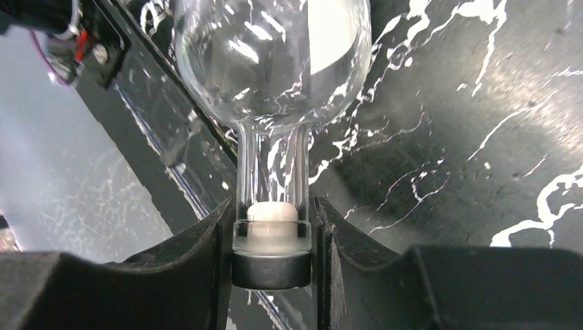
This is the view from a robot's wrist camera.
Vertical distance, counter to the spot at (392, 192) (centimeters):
0.0
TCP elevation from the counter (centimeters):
8.7
